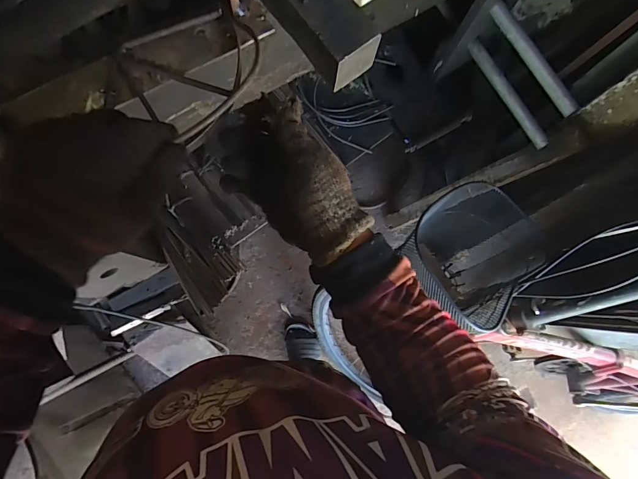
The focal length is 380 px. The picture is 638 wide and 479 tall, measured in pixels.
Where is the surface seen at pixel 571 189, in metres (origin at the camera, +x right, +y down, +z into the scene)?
(0.562, -0.111, 0.839)

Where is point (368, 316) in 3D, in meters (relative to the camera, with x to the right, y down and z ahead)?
(0.045, 0.070, 0.341)

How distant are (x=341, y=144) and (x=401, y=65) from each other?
0.842ft

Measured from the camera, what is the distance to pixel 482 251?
1065 millimetres

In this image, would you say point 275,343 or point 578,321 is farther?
point 275,343

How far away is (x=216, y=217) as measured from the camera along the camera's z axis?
0.889 metres

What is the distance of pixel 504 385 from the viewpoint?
0.316 metres

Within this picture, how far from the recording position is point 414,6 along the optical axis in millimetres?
575

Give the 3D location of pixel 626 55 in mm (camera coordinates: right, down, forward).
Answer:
(571, -340, 713)

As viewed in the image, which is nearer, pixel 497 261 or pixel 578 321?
pixel 578 321

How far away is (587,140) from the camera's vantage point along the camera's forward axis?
0.807 m

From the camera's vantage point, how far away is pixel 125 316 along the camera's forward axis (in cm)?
98.6

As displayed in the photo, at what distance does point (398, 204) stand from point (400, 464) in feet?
3.856

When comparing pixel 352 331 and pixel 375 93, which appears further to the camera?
pixel 375 93

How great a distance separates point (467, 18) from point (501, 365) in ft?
3.608

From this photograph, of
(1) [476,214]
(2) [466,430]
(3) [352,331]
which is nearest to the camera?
(2) [466,430]

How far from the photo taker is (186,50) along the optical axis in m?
0.378

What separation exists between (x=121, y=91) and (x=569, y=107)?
2.156ft

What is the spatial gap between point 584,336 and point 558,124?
47.4 cm

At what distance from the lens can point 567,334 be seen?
0.883m

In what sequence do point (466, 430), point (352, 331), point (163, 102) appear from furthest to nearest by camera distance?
point (163, 102), point (352, 331), point (466, 430)

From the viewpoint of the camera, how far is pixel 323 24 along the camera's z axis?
13.49 inches

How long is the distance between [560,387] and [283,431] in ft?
4.651
